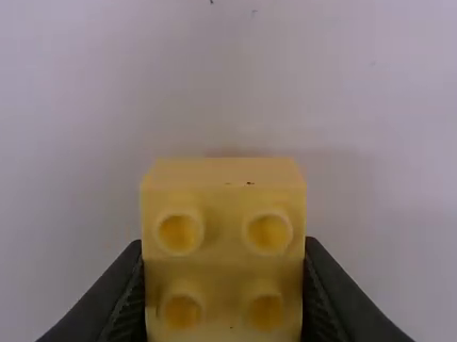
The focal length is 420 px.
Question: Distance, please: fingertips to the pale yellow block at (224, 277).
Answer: 0.015 m

